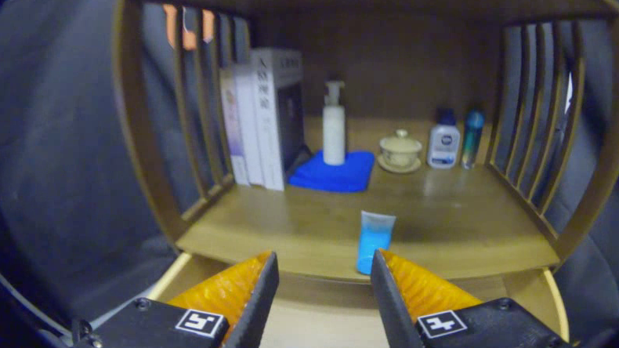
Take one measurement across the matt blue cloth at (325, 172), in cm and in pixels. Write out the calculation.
Actual size ≈ 13.9 cm
Opposite edges: (294, 172), (371, 172)
Size in the image = 371 − 294 = 77 px
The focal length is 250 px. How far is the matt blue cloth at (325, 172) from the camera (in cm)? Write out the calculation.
Distance = focal length × actual size / size in the image = 250 × 13.9 / 77 = 45.1 cm
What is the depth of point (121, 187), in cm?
93.1
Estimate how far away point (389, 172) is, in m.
0.491
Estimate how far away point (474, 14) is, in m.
0.338
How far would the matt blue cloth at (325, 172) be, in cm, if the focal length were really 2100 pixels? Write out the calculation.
Distance = focal length × actual size / size in the image = 2100 × 13.9 / 77 = 379.1 cm
